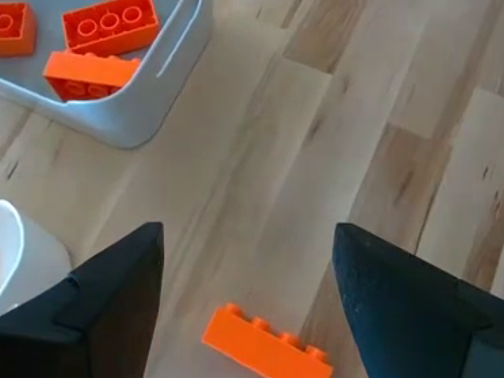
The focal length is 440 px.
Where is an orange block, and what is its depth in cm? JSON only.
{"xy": [268, 351], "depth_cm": 21.8}
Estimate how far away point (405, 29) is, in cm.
30.8
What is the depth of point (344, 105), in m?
0.292
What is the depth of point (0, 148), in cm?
29.9
